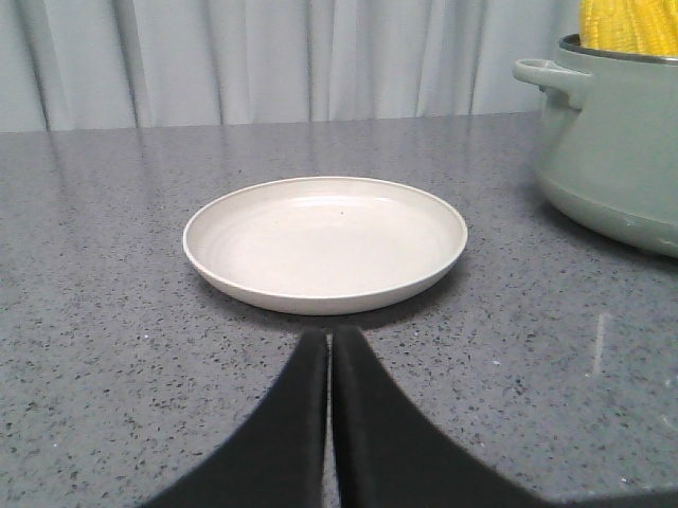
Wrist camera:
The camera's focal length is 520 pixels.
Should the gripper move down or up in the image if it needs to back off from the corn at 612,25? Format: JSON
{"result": "down"}
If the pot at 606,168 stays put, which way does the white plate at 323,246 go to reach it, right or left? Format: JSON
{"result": "right"}
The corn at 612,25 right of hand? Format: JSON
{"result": true}
